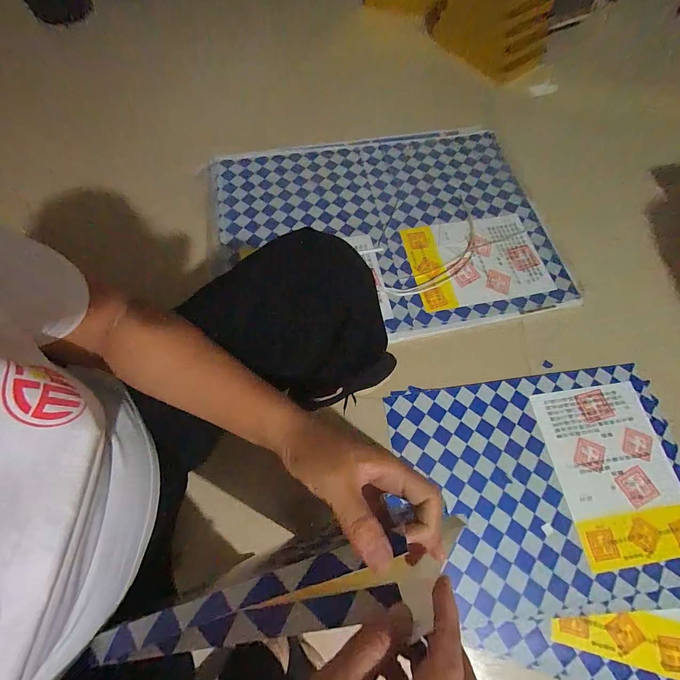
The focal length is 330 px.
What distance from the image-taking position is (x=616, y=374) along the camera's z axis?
0.822 m

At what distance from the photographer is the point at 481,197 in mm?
997

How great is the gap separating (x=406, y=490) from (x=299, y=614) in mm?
118

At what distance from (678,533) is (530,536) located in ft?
1.052

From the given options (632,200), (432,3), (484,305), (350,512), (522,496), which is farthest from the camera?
(432,3)

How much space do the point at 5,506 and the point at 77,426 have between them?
5.1cm

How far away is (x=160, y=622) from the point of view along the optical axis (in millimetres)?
274

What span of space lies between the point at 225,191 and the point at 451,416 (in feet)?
2.854

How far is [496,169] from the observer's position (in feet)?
3.440

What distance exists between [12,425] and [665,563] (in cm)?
106.4

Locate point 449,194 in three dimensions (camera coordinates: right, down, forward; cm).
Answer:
(33.6, -44.7, 100.2)

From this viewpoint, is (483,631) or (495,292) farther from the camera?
(495,292)

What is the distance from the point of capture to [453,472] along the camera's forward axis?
71.5cm

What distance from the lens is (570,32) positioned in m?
1.211

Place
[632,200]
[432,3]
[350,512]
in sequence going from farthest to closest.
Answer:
[432,3] → [632,200] → [350,512]

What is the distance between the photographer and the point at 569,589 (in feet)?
2.108

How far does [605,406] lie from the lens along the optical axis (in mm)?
780

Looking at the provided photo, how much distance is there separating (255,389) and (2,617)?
0.624ft

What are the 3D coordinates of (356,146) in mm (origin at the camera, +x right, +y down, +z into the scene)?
(53, -628, 1057)

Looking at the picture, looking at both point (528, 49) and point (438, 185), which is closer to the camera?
point (438, 185)

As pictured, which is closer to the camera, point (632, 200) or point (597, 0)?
point (632, 200)

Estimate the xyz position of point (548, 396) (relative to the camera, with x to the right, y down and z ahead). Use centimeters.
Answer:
(50.4, 13.6, 78.6)

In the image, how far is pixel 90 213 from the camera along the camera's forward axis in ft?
2.595
